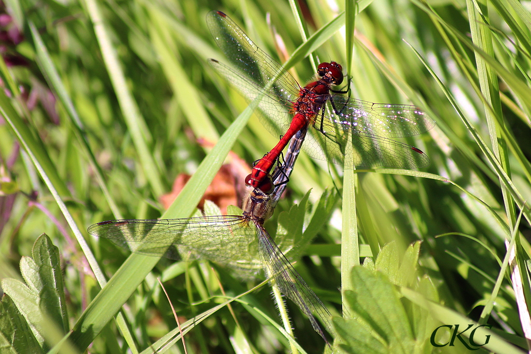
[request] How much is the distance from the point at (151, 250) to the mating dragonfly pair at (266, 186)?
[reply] 2.3 cm
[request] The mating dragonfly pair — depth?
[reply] 6.9 cm
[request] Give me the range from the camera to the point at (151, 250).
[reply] 6.4 cm
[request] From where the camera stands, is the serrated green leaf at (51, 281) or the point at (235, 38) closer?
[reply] the serrated green leaf at (51, 281)
